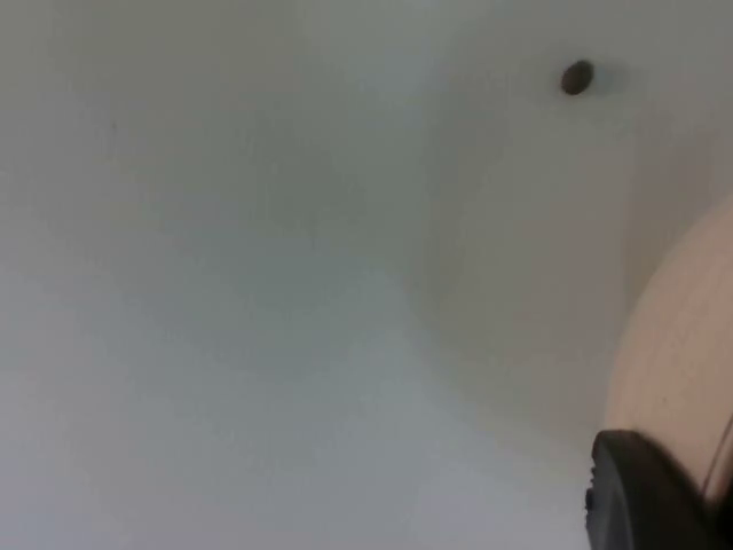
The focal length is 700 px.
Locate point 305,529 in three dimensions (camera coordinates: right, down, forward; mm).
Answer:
(-19, 69, 202)

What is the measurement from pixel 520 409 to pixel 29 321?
0.14 m

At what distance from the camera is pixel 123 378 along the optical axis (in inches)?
7.38

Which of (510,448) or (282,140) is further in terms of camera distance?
(510,448)

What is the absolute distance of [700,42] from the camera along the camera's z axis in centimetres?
18.9

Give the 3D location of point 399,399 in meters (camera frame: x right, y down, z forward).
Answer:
(0.008, 0.032, 0.198)

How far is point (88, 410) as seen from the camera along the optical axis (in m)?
0.19

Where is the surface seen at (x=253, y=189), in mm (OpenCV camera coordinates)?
(-30, -25, 182)

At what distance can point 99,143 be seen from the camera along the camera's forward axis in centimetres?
17.5

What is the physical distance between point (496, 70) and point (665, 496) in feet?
0.40

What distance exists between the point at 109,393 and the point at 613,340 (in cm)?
14.0

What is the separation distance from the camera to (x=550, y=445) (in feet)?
0.68

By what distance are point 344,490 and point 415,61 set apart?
119 mm

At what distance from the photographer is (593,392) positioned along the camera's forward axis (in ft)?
0.67

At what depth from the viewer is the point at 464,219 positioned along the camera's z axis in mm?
190

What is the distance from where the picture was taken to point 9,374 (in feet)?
0.60

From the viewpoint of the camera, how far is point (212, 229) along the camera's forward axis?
18.3 cm

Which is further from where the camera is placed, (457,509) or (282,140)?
(457,509)

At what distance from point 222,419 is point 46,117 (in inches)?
3.50

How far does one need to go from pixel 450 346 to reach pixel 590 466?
0.292ft
